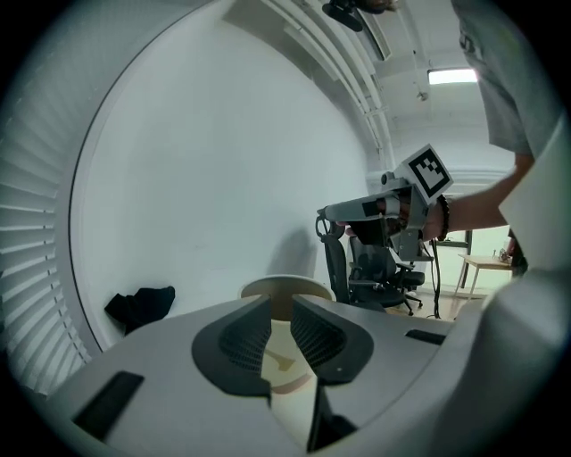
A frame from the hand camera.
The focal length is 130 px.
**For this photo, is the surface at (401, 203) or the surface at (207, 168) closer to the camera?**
The surface at (401, 203).

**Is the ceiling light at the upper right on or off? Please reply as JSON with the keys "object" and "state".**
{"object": "ceiling light", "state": "on"}

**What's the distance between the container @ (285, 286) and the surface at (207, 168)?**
54.8 centimetres.

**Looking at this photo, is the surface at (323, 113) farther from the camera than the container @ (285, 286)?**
Yes.

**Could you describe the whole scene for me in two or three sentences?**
The view looks out over a pair of black ridged gripper jaws toward a pale round container, with a dark crumpled item lying off to the left and white slatted blinds beside a plain white wall. On the right, a person wearing a dark bracelet holds a grey hand-held device bearing a square marker. Behind them are dark office chairs, a light wooden table and a lit ceiling lamp.

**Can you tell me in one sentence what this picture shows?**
A fisheye view shows dark gripper jaws in front of a pale round container on a light surface, while a person at the right holds a grey device with a black-and-white square marker on it.

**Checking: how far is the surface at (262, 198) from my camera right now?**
69.8 centimetres.

